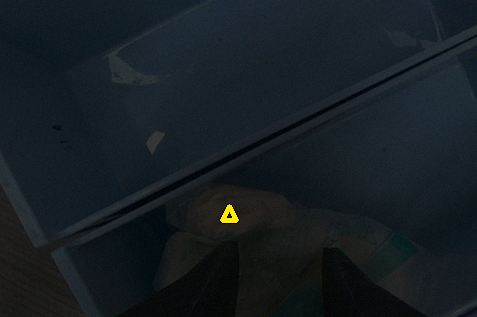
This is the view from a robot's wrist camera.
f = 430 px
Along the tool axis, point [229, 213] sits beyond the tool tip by 0.3 inches.
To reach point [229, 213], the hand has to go left.
